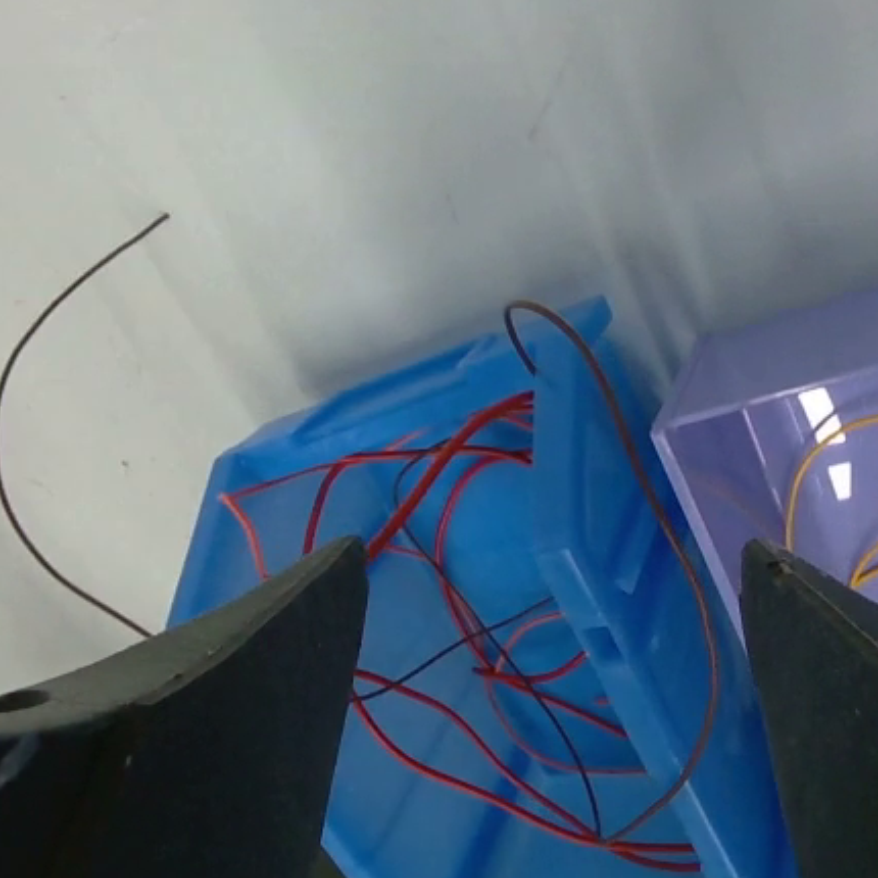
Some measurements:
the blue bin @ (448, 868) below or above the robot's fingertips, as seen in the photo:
below
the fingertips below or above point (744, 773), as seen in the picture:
above
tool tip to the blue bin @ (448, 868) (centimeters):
23.8
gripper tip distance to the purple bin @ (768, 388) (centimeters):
8.4
